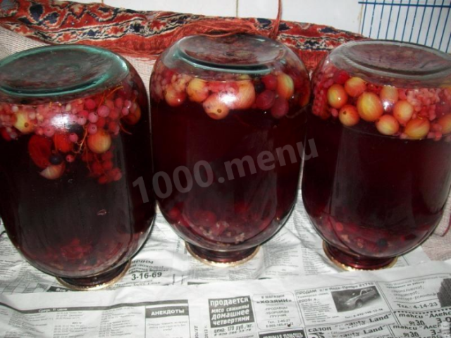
**Question:** Report the depth value at the large glass jar of compote seen at (228, 141). Answer in inches.
**Answer:** 23.6 inches.

**Question:** how wide would u say the large glass jar of compote seen at (228, 141) is
Answer in inches.
**Answer:** 5.6 inches.

**Question:** Can you tell whether the floating gooseberry seen at (369, 106) is broader than 0.5 inches?
**Answer:** Yes.

